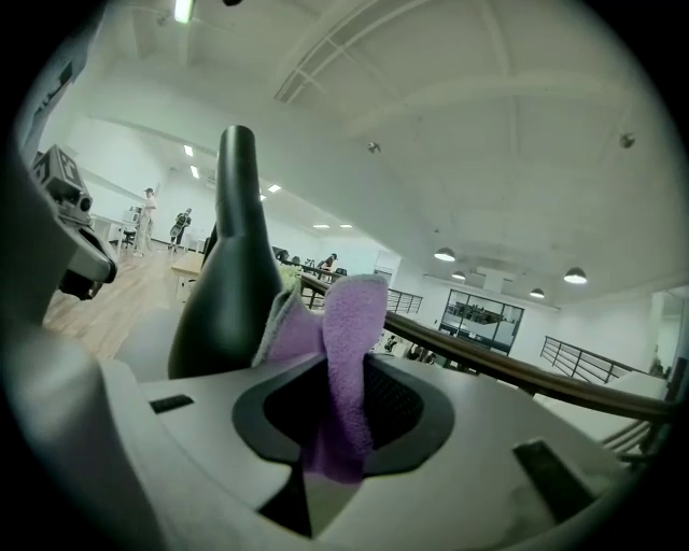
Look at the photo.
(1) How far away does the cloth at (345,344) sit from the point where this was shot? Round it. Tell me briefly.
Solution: From the lens, the cloth at (345,344) is about 0.1 metres away.
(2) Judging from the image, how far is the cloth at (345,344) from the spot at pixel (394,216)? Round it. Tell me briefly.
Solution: As the crow flies, the cloth at (345,344) to the spot at pixel (394,216) is 4.1 metres.
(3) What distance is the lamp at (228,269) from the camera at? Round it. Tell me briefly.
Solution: The estimated depth of the lamp at (228,269) from the camera is 0.1 metres.
